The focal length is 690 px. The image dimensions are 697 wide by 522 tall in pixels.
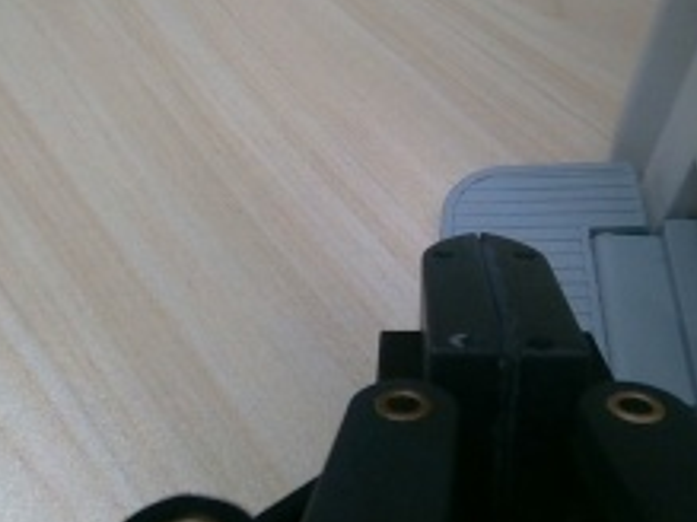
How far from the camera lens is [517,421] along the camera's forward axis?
0.072 meters

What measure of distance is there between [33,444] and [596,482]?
0.090m

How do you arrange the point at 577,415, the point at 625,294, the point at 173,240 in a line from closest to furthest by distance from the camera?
the point at 577,415, the point at 625,294, the point at 173,240

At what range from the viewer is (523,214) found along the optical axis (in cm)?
12.7

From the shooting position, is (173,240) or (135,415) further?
(173,240)

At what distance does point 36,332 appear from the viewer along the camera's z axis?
127mm

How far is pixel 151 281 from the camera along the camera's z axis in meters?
0.133

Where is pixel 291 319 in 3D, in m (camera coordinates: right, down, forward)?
(-0.010, 0.011, 0.128)

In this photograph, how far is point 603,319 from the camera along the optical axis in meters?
0.114

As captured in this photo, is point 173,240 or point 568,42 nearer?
point 173,240

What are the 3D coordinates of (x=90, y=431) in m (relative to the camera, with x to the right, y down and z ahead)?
(-0.041, 0.027, 0.116)

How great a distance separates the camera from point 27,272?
0.440 feet

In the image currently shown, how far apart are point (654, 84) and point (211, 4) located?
0.116 meters

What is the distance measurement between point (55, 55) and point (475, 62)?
0.103 m

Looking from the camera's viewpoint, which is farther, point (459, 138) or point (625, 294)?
point (459, 138)

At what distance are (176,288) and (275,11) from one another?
89 millimetres

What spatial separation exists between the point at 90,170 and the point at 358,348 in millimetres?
70

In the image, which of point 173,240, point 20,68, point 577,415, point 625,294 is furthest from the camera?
point 20,68

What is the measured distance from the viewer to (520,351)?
0.233 ft

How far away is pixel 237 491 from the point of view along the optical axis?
0.361 ft

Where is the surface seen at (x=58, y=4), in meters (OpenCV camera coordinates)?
(-0.074, -0.066, 0.183)

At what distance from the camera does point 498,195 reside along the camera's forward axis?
5.13 inches
